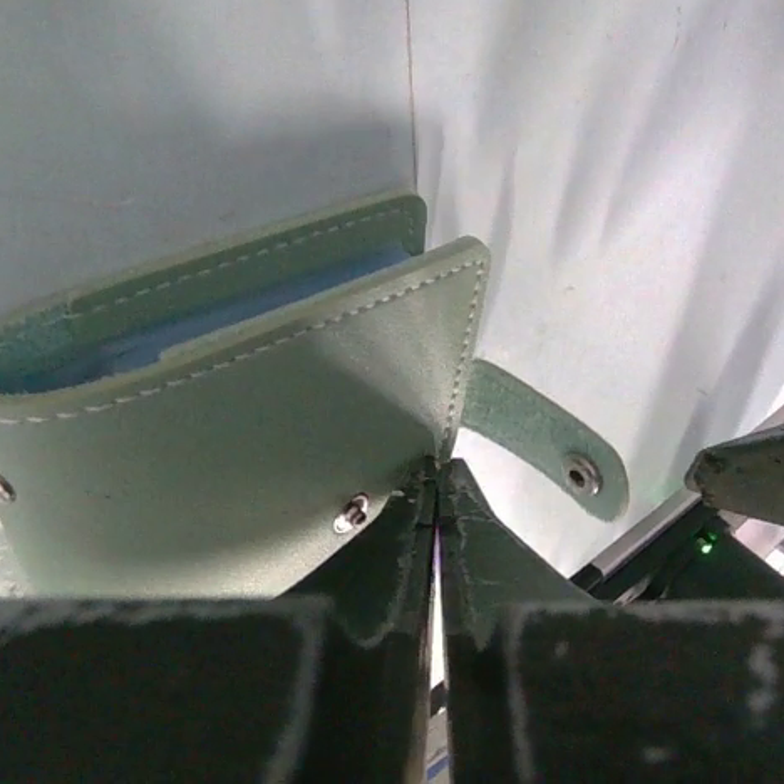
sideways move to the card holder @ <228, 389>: left by 0.027 m
